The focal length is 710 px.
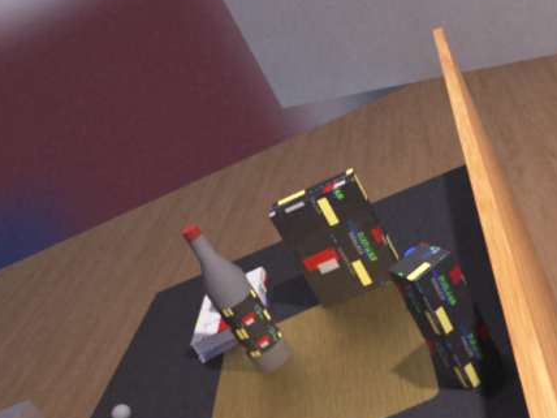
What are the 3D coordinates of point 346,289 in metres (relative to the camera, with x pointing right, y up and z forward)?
(0.133, -0.157, 1.379)

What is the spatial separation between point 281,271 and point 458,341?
0.733 meters

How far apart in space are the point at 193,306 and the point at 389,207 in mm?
525

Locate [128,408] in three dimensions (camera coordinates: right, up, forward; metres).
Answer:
(-0.288, -0.386, 1.419)

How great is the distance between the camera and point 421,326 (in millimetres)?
1005

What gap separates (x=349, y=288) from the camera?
4.517 ft

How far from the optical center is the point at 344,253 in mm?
1346

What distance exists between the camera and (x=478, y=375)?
0.989m

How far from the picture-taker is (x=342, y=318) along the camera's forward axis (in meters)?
1.339

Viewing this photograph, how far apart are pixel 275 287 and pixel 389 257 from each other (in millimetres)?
352

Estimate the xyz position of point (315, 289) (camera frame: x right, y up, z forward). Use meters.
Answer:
(0.072, -0.157, 1.385)

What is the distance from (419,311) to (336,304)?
43.0 cm

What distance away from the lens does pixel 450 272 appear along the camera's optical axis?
3.097 ft

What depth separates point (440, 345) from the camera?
0.986m

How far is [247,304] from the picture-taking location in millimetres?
1268

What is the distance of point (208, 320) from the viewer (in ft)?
5.012
